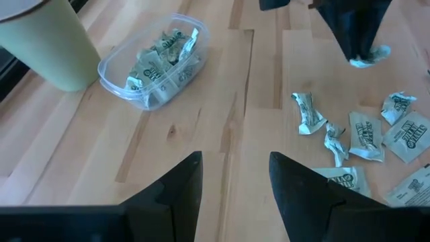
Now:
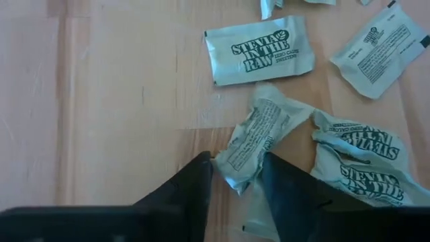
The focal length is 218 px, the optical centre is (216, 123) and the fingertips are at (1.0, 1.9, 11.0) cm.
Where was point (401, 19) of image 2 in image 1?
out of view
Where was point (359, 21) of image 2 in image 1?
[403, 174]
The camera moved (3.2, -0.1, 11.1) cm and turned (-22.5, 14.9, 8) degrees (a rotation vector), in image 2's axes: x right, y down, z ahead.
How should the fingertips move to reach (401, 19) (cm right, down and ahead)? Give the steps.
In image 1: out of view, so can't triangulate
Estimated depth: about 13.0 cm
Right of the camera = (x - centre x) * depth / focal length = (401 - 216) * 13.0 / 218 = 11.0 cm
Down from the camera = (y - centre y) * depth / focal length = (19 - 123) * 13.0 / 218 = -6.2 cm
From the fingertips = (right, down, depth) - fingertips = (11.0, -6.2, 13.0) - (1.0, 1.9, 11.0) = (10.0, -8.1, 2.0) cm
Between the fingers? no
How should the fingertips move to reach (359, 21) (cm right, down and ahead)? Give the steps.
In image 1: (403, 174)
Lens distortion: small
With the camera's turn undone = (403, 174) rotated by (22.5, -14.9, -8) degrees = (321, 67)
Shift in y = 67 - 21 = 46 px
Pixels from centre = 67 - 123 = -56 px
Depth = (focal length * move down - pixels from centre * move ahead) / shift = (218 * (-0.1) - (-56) * 11.1) / 46 = (-21.8 - (-621.6)) / 46 = 599.8 / 46 = 13.0 cm
Right of the camera = (x - centre x) * depth / focal length = (359 - 216) * 13.0 / 218 = 8.5 cm
Down from the camera = (y - centre y) * depth / focal length = (21 - 123) * 13.0 / 218 = -6.1 cm
From the fingertips = (right, down, depth) - fingertips = (8.5, -6.1, 13.0) - (1.0, 1.9, 11.0) = (7.5, -8.0, 2.0) cm
Between the fingers? no
